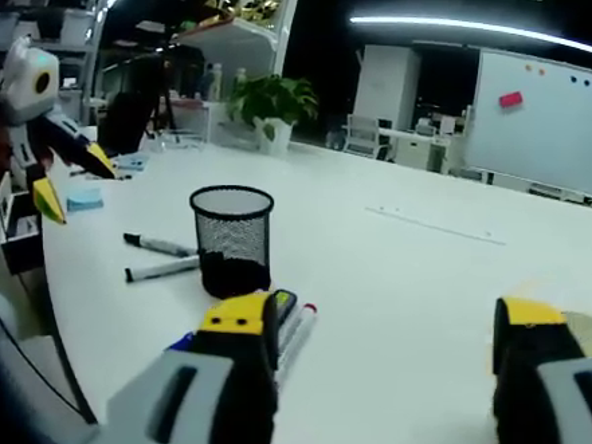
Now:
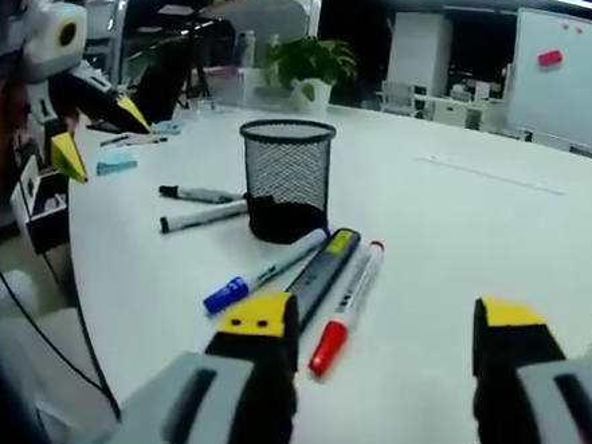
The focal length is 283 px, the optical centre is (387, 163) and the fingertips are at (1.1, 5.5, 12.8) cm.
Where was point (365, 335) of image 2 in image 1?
[294, 392]
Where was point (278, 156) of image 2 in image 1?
[222, 228]
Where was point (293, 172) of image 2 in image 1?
[238, 237]
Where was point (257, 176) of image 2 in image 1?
[206, 239]
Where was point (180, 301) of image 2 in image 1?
[144, 348]
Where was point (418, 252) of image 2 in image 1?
[353, 311]
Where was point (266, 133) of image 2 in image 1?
[213, 207]
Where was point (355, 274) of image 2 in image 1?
[286, 336]
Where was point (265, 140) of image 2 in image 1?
[211, 214]
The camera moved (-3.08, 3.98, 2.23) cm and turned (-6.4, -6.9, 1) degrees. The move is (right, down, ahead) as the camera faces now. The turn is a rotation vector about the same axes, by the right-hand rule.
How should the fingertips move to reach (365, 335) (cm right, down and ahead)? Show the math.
In image 1: (294, 392)
Lens distortion: too large to triangulate
Depth by eye ≈ 15.1 cm
Right of the camera ≈ -1.3 cm
Down from the camera ≈ 10.6 cm
Offset = (right, down, depth) - fingertips = (-1.3, 10.6, 15.1) - (1.1, 5.5, 12.8) = (-2.4, 5.1, 2.3) cm
Between the fingers? no
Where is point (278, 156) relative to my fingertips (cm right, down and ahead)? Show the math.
In image 1: (222, 228)
Lens distortion: too large to triangulate
Depth by eye ≈ 20.8 cm
Right of the camera ≈ -8.5 cm
Down from the camera ≈ -0.6 cm
Offset = (right, down, depth) - fingertips = (-8.5, -0.6, 20.8) - (1.1, 5.5, 12.8) = (-9.6, -6.1, 8.0) cm
Between the fingers? no
